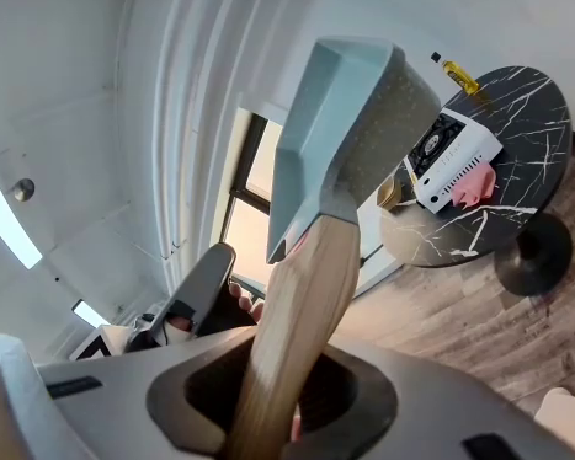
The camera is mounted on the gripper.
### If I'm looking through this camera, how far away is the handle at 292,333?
60 mm.

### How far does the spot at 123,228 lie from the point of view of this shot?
2449 mm.

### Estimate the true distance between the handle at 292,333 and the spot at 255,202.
2077 mm.

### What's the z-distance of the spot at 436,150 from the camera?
461 mm.

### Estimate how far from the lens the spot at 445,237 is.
395 mm.

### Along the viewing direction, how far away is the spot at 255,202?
2075 mm.

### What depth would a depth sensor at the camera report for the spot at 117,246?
2440 mm.

